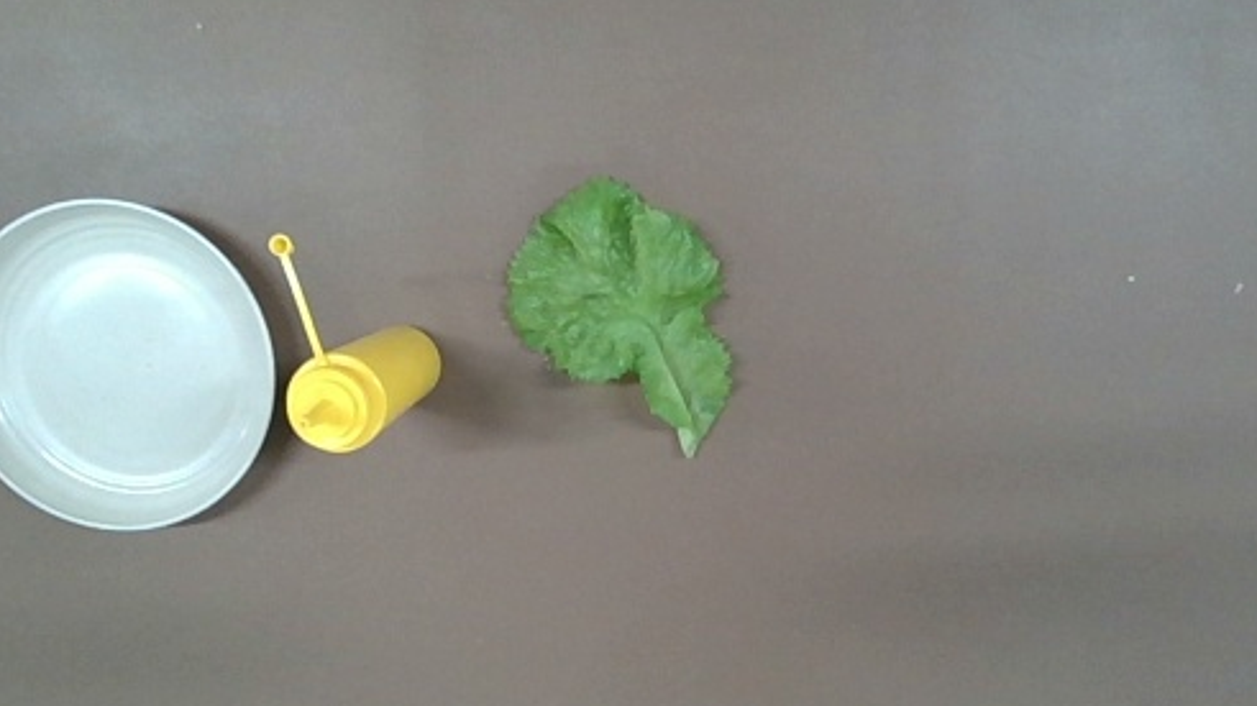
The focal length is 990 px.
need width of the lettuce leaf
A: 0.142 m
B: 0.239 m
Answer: A
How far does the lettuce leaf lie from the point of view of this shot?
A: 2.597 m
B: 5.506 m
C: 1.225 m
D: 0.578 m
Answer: D
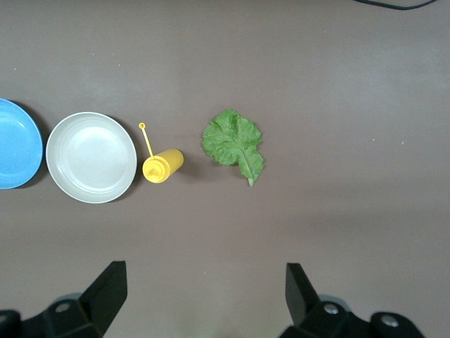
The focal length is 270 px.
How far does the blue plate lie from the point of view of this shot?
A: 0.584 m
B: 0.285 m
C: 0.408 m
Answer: A
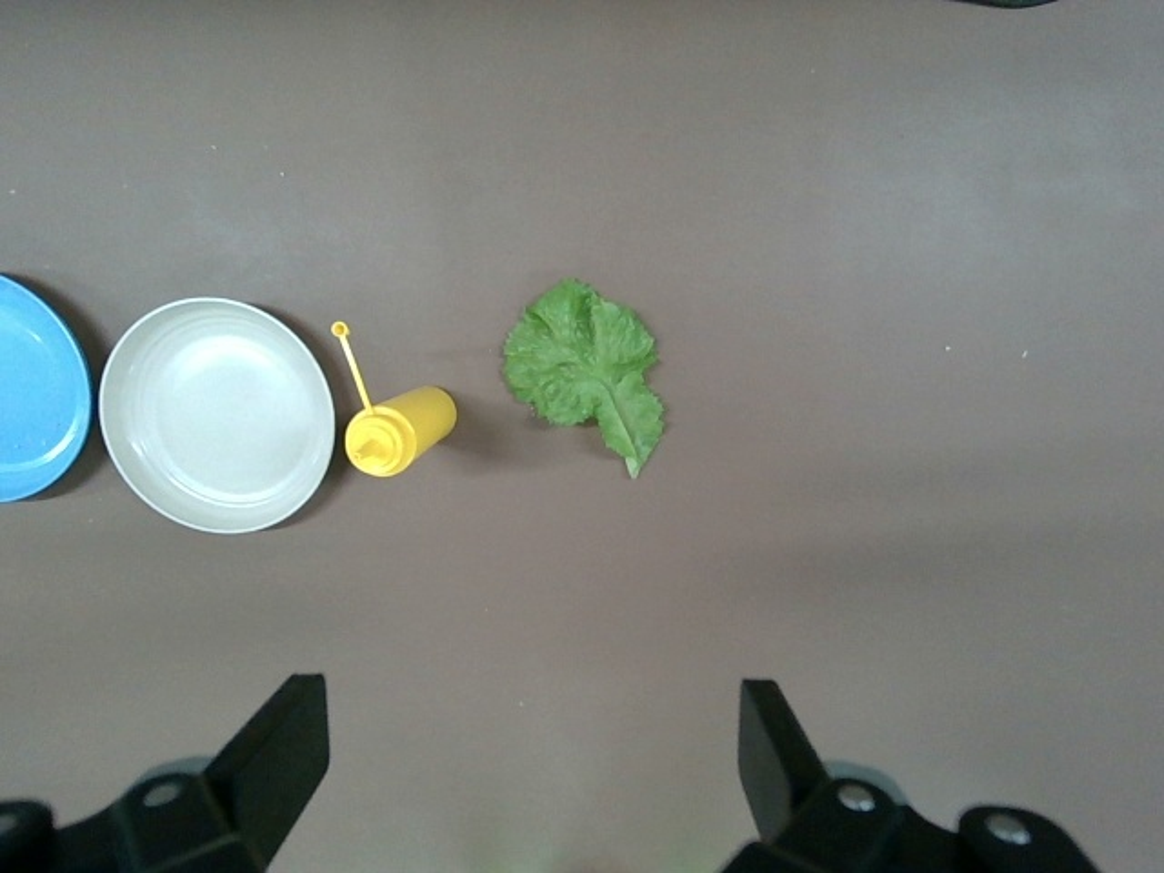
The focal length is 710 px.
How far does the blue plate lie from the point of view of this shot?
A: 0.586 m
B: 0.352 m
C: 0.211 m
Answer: A
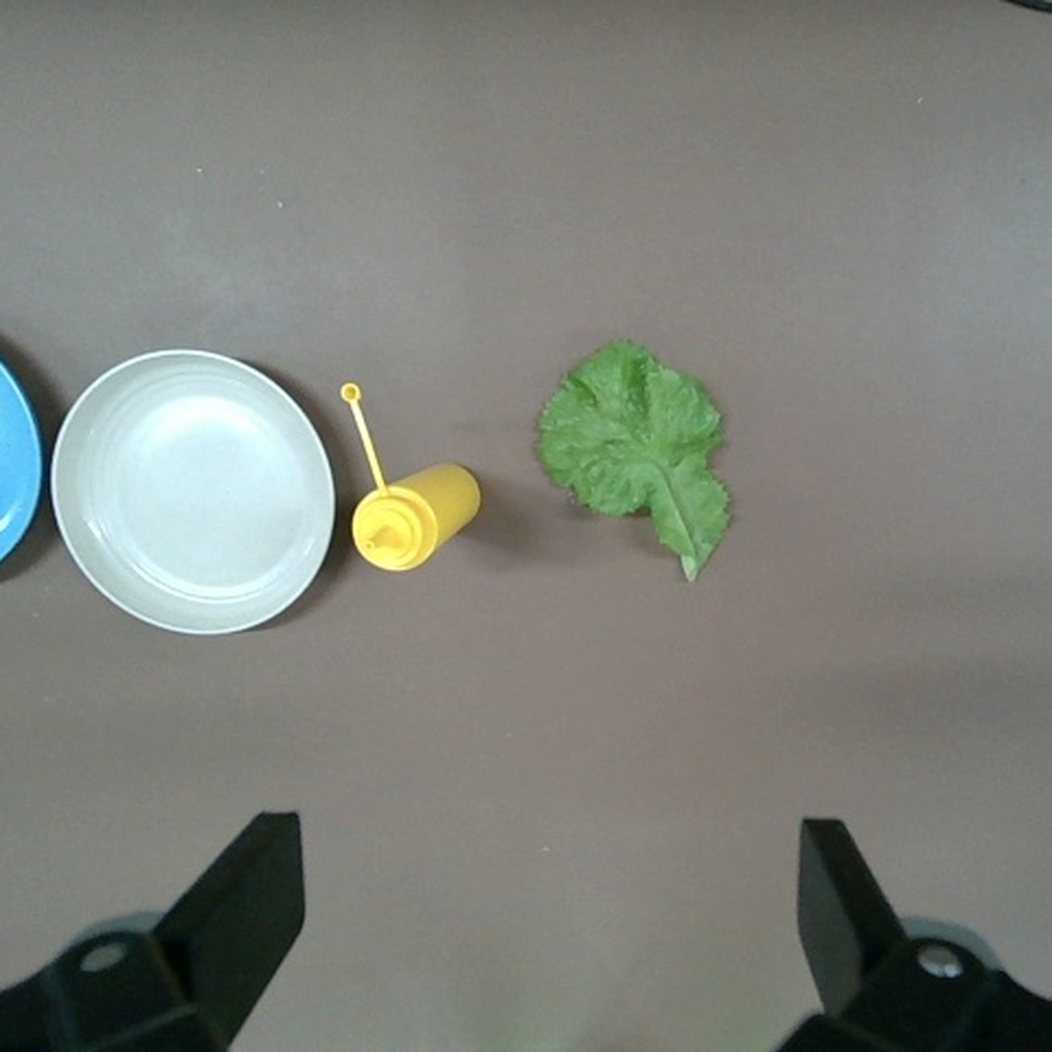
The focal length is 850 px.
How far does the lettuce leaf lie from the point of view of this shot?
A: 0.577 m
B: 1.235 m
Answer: A
